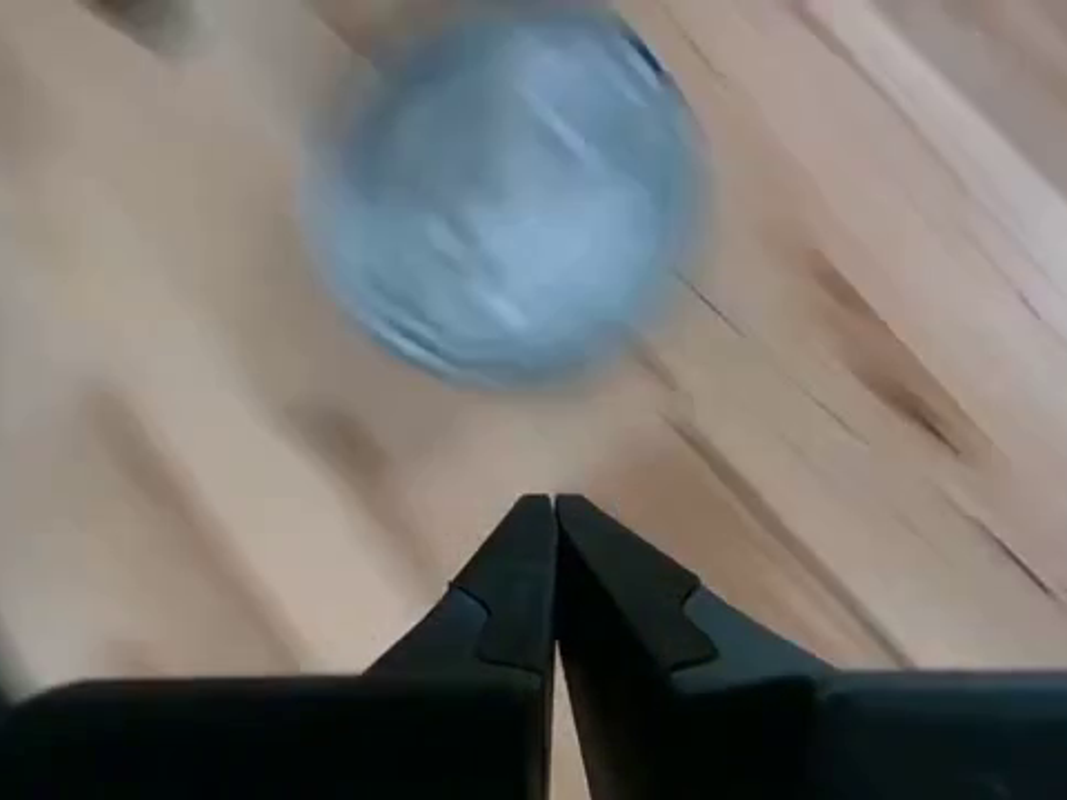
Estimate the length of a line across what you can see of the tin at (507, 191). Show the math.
Real size: about 10.1 cm
Endpoints: (367, 332), (647, 52)
Apparent size = sqrt((647 - 367)^2 + (332 - 52)^2) = 396 px
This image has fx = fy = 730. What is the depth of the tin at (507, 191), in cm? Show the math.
Depth = focal length * real size / apparent size = 730 * 10.1 / 396 = 18.6 cm
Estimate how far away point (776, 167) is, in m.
0.171
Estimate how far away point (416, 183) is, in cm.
19.4
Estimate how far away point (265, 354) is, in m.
0.208
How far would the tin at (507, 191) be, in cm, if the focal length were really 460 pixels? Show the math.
Depth = focal length * real size / apparent size = 460 * 10.1 / 396 = 11.7 cm
